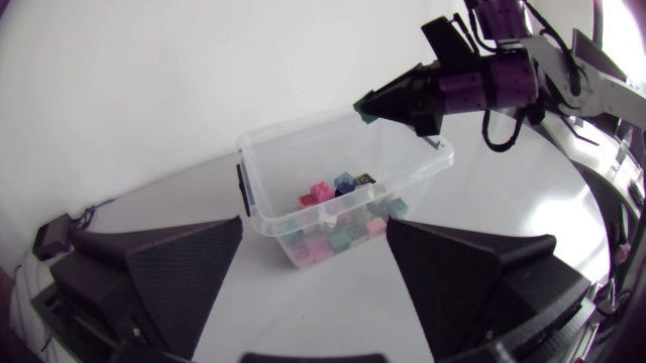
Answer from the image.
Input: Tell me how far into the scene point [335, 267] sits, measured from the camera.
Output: 35.0cm
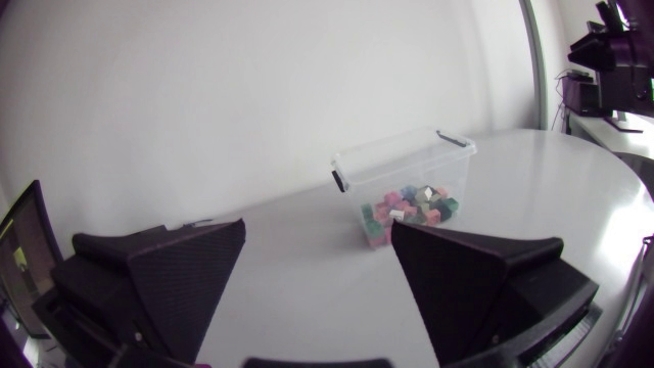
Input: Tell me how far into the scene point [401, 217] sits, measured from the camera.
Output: 42.7cm
